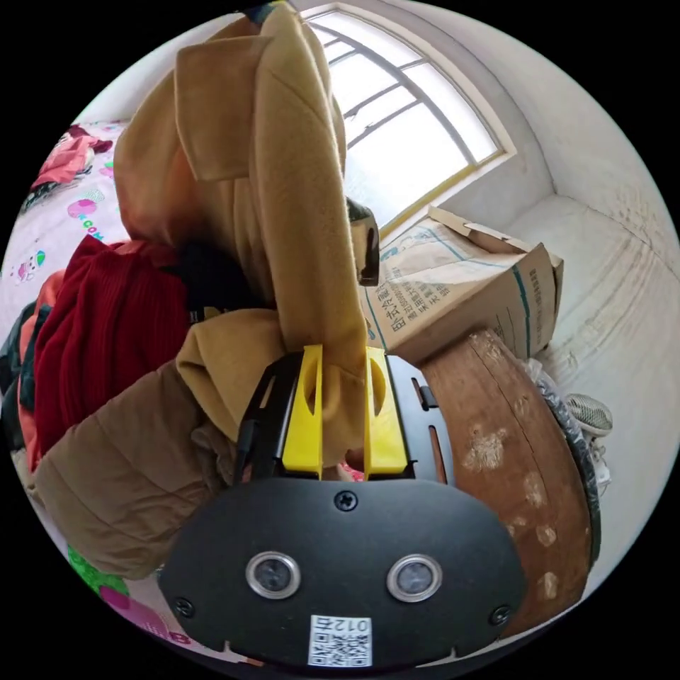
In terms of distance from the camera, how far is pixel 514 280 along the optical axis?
2.113 feet

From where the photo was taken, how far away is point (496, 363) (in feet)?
2.038

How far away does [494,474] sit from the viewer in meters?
0.419

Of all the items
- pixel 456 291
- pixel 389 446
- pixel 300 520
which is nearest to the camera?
pixel 300 520

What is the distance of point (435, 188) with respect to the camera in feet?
4.817

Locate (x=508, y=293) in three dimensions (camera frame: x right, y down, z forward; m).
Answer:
(0.745, -0.233, 0.680)

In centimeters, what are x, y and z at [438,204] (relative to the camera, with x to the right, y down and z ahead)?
(90.4, -130.6, 142.7)

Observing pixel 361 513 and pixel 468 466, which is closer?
pixel 361 513

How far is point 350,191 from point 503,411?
2.048 metres

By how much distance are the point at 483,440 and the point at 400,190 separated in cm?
212.2

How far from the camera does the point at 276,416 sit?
0.074 m

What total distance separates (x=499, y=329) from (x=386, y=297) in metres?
0.613

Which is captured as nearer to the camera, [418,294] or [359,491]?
[359,491]

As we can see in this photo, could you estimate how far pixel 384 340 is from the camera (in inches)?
36.55

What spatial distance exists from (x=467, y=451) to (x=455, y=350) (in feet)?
1.399

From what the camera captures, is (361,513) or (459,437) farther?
(459,437)

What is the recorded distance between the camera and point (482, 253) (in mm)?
865

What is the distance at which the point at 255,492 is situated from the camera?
0.045 metres

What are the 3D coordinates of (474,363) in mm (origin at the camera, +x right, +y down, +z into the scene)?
(536, 71, 688)

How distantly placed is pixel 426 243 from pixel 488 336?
82.0cm

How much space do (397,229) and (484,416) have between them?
1859 millimetres

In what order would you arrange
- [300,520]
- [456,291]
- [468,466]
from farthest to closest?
[456,291]
[468,466]
[300,520]

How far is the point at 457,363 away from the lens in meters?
0.743
